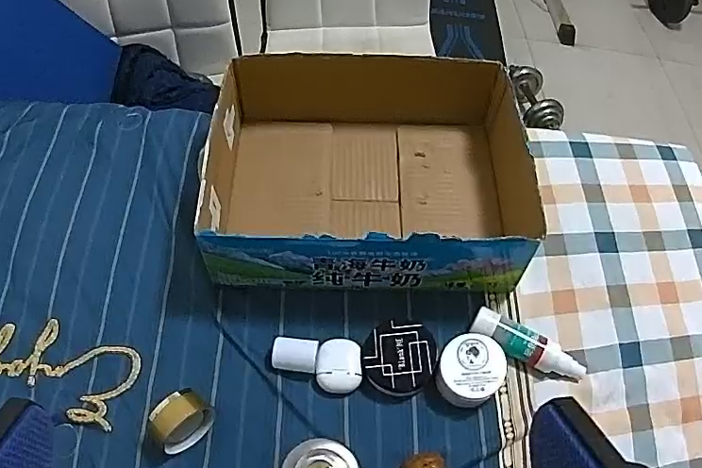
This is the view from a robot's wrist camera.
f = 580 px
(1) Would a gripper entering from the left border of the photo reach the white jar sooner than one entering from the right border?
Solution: No
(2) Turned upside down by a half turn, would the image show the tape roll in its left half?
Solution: No
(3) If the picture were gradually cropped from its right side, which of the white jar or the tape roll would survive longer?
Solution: The tape roll
